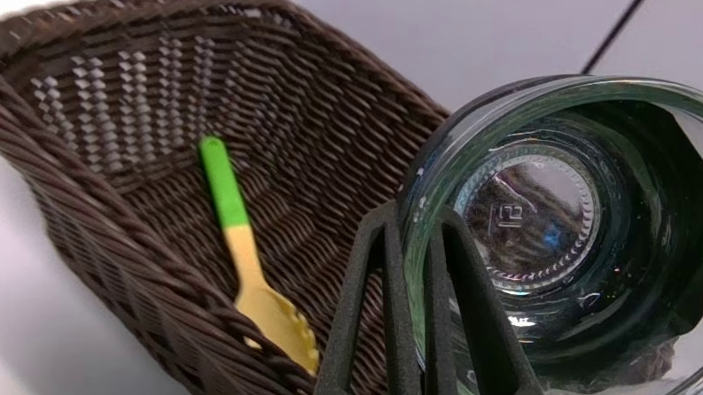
Camera distance of the spot at (56, 14), in centimeters? A rough figure will do. Use a full sentence. Answer: From where the picture was taken, the spot at (56, 14) is about 25 cm away.
The spot at (219, 319) is how far from the camera, in centimeters? A rough figure will do. Tell me briefly. Answer: The scene depth at the spot at (219, 319) is 17 cm.
Determine the distance from the spot at (296, 124) to the spot at (285, 328). Use centimeters. A rough figure will do. Use a full sentence. Answer: The direct distance between the spot at (296, 124) and the spot at (285, 328) works out to 13 cm.
Is the spot at (396, 71) farther from the camera than the spot at (285, 328)? (Y/N) Answer: Y
Find which of the spot at (575, 11) and the spot at (296, 124) lies farther from the camera. Use a full sentence. Answer: Of the spot at (575, 11) and the spot at (296, 124), the camera is farther from the spot at (296, 124).
what depth is the spot at (74, 220) at
Use centimeters. A rough figure will do. Tell me briefly. Answer: The spot at (74, 220) is at a depth of 19 cm.
